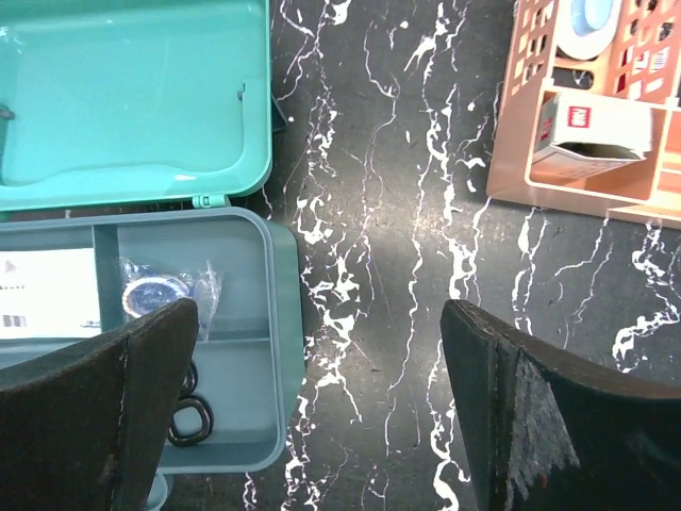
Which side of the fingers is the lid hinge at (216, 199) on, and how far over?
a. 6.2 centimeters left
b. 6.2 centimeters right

a

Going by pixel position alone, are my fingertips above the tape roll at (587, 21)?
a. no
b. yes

a

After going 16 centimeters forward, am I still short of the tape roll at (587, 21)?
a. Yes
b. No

a

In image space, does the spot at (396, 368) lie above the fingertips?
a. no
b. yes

a

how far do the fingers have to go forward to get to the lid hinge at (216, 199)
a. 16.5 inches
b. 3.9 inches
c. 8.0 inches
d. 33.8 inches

b

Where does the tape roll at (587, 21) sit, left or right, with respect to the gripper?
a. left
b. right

b

